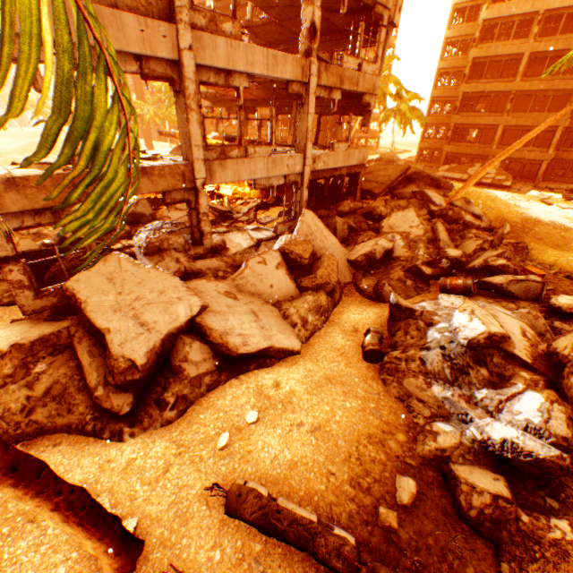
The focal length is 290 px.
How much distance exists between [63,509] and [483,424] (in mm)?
6431

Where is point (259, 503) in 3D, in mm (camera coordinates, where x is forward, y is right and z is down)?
(3592, -342, 2722)

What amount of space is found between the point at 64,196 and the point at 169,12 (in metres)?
4.94

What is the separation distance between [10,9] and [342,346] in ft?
25.2

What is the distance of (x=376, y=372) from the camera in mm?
7129

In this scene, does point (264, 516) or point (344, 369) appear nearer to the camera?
point (264, 516)

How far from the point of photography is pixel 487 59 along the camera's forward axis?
29.5 metres

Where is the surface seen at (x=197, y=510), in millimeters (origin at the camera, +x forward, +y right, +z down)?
(4477, -1392, 3504)

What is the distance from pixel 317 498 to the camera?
4.54 metres

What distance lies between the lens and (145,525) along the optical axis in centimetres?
437

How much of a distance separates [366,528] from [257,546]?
1625mm

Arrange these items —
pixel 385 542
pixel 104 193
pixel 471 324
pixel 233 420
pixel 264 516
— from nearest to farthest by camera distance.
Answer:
pixel 104 193, pixel 264 516, pixel 385 542, pixel 233 420, pixel 471 324

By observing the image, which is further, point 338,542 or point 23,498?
point 338,542

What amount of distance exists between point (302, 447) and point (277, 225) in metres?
8.79

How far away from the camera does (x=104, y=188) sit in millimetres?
1417

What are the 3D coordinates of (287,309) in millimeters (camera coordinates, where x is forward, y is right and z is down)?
(8438, 40, 672)

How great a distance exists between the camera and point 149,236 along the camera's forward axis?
8477 mm

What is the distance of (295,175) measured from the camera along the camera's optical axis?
11.7m

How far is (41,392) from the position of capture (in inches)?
229

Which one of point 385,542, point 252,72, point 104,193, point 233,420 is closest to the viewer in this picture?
point 104,193

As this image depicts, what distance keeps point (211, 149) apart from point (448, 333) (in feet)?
27.0

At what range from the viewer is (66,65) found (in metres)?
1.19

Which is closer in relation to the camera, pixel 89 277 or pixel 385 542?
pixel 385 542
